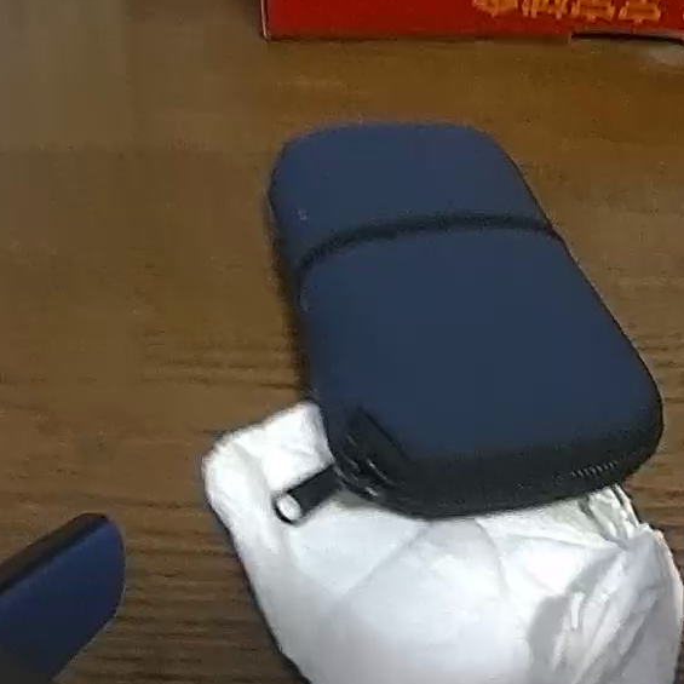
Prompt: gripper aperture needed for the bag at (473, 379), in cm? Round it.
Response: 7 centimeters.

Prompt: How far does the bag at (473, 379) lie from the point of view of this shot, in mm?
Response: 180 millimeters.

